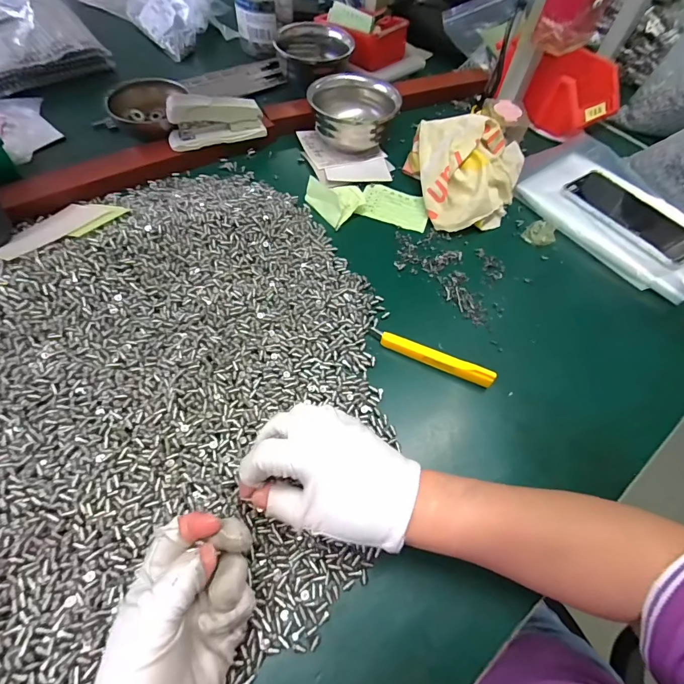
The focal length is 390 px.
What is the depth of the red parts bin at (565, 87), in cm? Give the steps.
Endpoints: (523, 96), (620, 95)
True size ≈ 15.0 cm
Apparent size = √((620 − 523)² + (96 − 95)²) = 97 px
Depth = focal length × true size ÷ apparent size = 390 × 15.0 ÷ 97 = 60.3 cm
